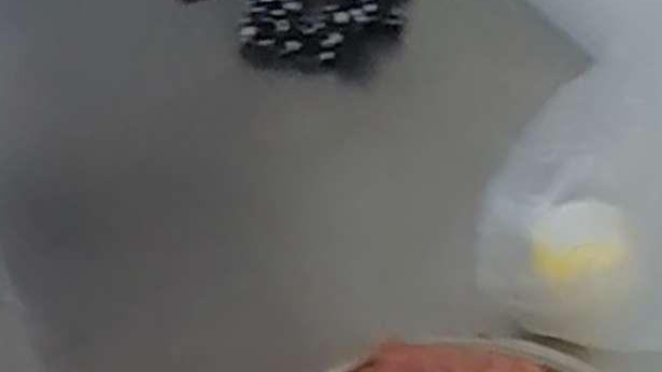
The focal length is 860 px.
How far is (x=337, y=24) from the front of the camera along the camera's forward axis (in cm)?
86.9

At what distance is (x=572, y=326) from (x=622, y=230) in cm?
7.8

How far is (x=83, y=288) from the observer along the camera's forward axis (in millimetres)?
1787

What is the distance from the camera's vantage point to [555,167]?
24.85 inches

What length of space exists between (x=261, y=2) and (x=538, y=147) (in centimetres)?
37.8

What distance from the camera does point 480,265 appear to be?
63.0 cm

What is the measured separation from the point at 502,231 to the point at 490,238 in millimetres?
11

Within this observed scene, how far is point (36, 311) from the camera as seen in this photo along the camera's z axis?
5.803 ft

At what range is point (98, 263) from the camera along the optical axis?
178.1 cm

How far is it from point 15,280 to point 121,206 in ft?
0.82

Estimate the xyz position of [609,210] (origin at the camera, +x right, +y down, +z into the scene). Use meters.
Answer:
(0.202, 0.017, 0.610)

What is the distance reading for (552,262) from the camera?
1.985 feet

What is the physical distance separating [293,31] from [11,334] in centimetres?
109.7

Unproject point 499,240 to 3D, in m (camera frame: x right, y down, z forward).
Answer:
(0.126, 0.040, 0.632)

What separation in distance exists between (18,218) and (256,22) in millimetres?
1084

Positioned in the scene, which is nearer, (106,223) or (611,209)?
(611,209)

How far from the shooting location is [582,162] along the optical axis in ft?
2.06

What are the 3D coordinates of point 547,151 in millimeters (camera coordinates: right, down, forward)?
(162, -26, 634)

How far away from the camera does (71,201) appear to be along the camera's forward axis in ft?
5.82
